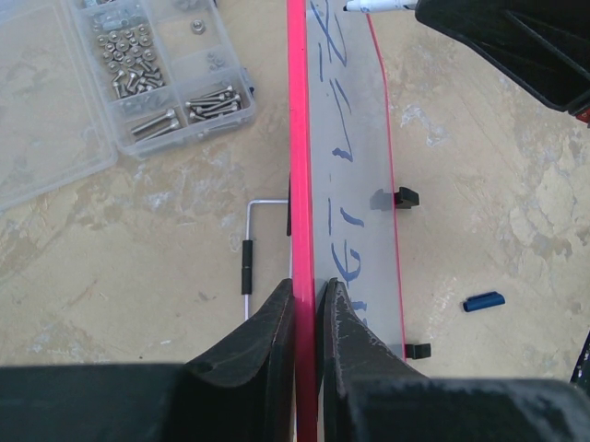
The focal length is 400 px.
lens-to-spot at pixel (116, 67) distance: 17in.
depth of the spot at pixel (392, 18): 18in.
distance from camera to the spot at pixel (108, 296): 15in.
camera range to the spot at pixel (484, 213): 16in.
